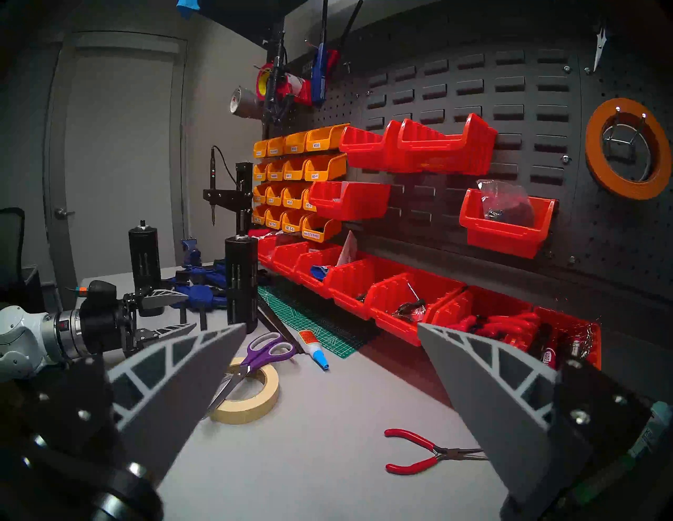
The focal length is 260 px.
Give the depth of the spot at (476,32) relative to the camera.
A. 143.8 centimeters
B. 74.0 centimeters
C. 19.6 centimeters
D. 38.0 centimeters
D.
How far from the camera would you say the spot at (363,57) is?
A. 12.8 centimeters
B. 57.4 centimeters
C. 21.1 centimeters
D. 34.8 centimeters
B.
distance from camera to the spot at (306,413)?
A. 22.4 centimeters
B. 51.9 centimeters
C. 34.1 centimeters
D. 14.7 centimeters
C.
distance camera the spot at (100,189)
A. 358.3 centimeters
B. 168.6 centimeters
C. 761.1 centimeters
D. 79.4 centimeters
B.
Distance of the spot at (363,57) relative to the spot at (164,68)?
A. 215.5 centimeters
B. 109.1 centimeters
A.
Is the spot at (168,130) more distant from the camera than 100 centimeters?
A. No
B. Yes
B.
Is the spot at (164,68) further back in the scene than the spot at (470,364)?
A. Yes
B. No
A.
